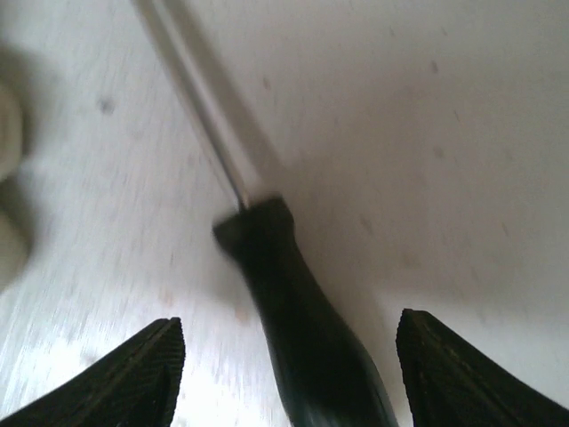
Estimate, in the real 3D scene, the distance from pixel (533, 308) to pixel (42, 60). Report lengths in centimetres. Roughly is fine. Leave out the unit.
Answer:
17
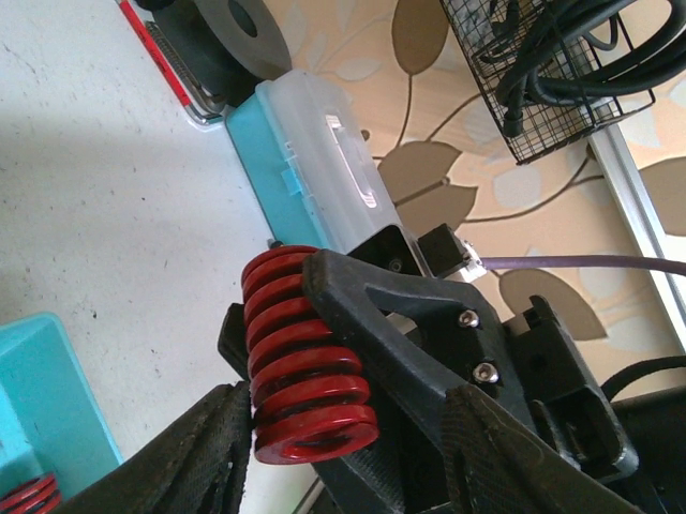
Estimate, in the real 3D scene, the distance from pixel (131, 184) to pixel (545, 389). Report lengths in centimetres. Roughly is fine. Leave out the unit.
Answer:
39
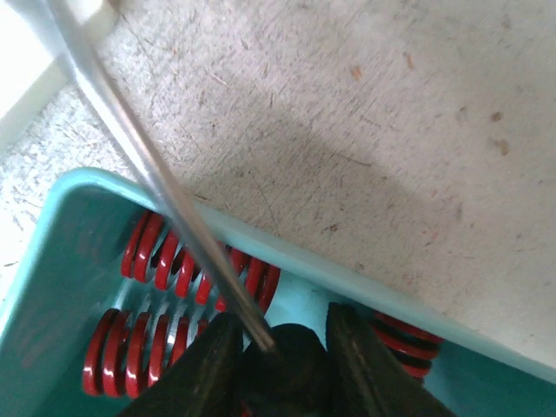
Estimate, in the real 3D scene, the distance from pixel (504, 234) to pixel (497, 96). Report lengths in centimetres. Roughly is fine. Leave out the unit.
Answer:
6
